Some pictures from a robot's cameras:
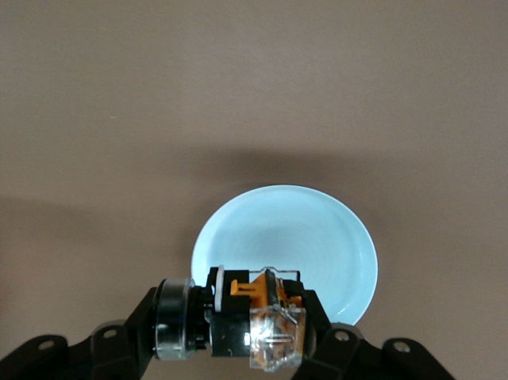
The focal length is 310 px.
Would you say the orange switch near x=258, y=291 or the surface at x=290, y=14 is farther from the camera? surface at x=290, y=14
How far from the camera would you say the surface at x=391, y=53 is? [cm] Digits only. 27
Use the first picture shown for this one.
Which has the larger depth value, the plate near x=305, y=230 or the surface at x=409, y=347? plate near x=305, y=230
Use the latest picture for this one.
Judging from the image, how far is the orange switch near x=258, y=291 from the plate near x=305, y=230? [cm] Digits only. 18
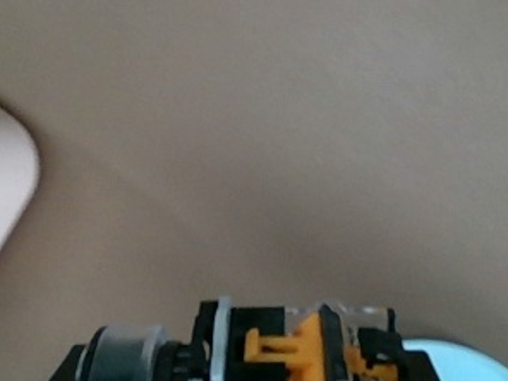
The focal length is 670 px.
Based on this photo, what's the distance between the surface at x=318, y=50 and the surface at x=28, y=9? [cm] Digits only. 23
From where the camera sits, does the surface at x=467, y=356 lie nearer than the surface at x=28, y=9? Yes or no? Yes
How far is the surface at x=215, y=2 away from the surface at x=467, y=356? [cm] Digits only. 31
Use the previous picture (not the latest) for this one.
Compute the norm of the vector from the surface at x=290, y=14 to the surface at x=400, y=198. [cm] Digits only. 20
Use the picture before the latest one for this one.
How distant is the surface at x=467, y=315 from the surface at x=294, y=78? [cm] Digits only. 31
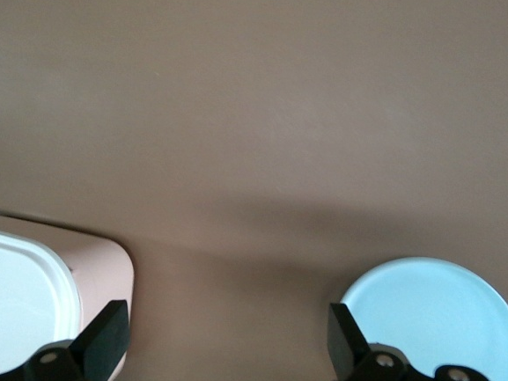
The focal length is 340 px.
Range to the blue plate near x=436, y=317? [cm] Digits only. 37
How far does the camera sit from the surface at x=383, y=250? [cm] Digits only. 38
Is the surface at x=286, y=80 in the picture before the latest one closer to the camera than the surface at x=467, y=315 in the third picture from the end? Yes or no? No
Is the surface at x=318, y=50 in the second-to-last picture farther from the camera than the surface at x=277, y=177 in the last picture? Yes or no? Yes
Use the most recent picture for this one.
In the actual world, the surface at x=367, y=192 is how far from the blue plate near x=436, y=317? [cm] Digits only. 16
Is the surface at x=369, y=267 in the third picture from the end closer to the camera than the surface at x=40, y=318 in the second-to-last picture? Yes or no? Yes
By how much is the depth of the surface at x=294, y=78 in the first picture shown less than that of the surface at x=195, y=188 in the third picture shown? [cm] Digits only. 15
